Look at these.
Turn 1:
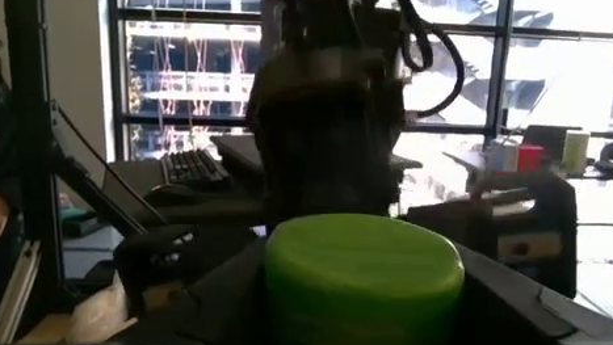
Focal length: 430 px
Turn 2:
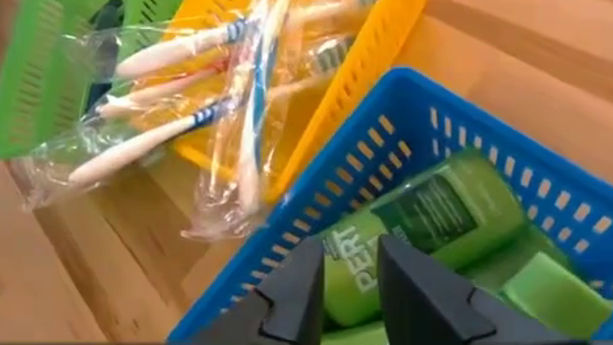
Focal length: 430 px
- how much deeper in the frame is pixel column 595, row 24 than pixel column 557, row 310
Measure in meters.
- 0.07 m
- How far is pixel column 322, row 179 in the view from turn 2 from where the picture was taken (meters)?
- 0.17 m
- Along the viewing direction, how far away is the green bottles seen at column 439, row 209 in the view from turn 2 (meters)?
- 0.15 m
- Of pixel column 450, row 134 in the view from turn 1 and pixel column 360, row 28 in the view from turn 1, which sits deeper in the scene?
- pixel column 450, row 134 in the view from turn 1
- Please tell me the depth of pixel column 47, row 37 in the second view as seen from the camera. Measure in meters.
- 0.32 m
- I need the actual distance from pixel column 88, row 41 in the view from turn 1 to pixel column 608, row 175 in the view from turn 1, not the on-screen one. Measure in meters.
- 3.24 m
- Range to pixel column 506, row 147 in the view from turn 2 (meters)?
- 0.14 m
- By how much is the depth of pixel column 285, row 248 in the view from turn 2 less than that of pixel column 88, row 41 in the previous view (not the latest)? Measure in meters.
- 2.70 m
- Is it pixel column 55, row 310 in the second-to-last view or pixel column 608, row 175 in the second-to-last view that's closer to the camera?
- pixel column 55, row 310 in the second-to-last view
